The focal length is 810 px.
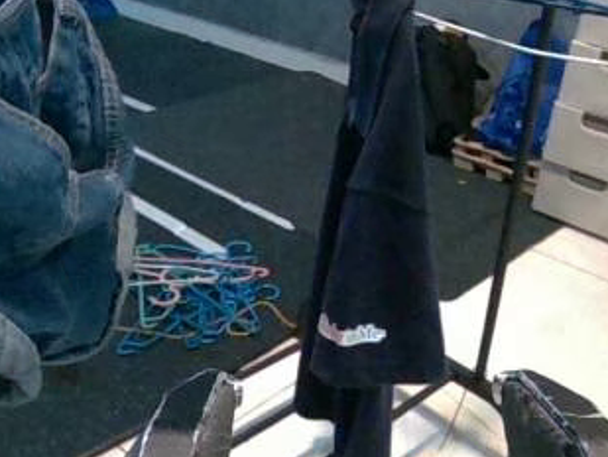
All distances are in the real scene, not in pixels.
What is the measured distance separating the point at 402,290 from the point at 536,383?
0.593 metres

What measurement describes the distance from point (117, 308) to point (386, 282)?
22.8 centimetres

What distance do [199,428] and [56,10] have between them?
52.5 centimetres

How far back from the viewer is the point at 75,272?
0.532 metres

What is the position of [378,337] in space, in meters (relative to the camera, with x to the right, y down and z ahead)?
(0.066, 0.096, 0.697)

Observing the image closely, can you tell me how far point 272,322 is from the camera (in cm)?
140.2

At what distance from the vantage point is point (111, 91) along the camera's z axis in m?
0.589

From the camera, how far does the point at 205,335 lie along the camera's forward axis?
134.3 centimetres

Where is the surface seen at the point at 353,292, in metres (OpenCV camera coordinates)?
(0.042, 0.055, 0.688)

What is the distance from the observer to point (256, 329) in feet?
4.506

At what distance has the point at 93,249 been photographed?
54.4 centimetres

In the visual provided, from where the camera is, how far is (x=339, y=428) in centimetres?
89.6

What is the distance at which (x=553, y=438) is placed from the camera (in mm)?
90

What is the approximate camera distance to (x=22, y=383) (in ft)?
1.546

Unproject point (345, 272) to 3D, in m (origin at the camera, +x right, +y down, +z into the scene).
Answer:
(0.036, 0.038, 0.689)
